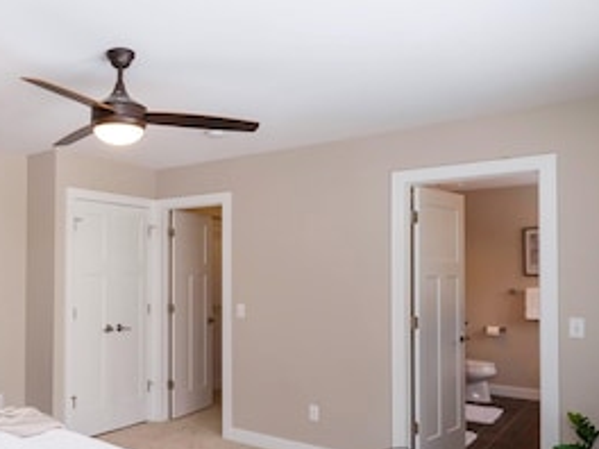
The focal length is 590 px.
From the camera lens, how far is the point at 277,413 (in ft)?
15.3

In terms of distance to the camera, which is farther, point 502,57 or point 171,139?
point 171,139

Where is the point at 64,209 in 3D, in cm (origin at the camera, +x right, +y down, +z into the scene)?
(-186, -12, 442)

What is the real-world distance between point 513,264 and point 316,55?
16.3 feet

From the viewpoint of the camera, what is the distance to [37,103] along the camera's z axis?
10.4 ft

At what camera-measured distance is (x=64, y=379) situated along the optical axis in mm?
4309

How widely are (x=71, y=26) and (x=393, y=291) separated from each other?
2.80 metres

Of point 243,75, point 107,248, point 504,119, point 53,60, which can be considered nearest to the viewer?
point 53,60

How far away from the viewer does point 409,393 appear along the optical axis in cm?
426

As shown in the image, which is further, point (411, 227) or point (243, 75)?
point (411, 227)

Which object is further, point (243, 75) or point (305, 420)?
point (305, 420)

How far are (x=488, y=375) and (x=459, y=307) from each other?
1820 mm

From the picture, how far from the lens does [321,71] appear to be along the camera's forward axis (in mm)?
3098

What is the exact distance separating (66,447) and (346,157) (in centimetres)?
302

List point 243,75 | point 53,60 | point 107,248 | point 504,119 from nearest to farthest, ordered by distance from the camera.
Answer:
1. point 53,60
2. point 243,75
3. point 504,119
4. point 107,248

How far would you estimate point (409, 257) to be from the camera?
4.34m

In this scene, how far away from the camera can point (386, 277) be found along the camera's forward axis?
4314mm

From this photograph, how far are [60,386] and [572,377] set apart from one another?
3.39 m

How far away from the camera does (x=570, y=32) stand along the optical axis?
2875mm

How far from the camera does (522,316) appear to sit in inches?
281

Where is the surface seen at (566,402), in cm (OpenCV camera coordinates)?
(144, 103, 381)

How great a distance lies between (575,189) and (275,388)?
2384mm

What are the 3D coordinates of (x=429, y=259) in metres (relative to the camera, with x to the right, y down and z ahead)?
(0.85, 0.26, 4.51)
